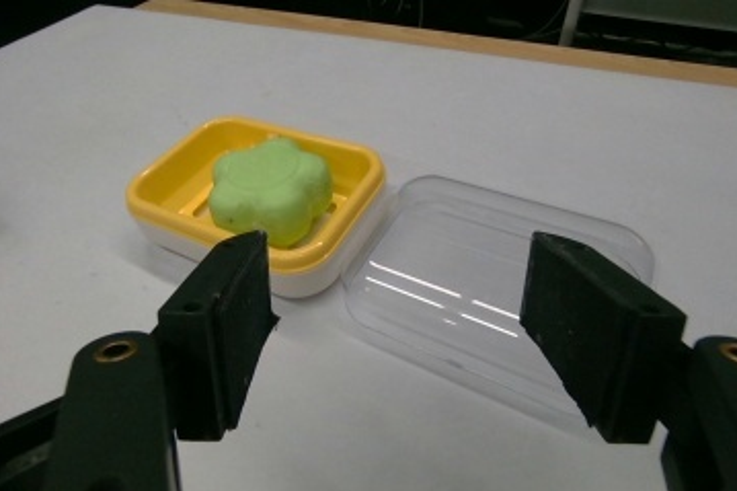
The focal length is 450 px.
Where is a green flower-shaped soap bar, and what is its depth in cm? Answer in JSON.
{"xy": [269, 196], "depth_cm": 21.5}
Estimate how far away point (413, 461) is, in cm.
17.1
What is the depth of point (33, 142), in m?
0.355
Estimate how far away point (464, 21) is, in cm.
165.0
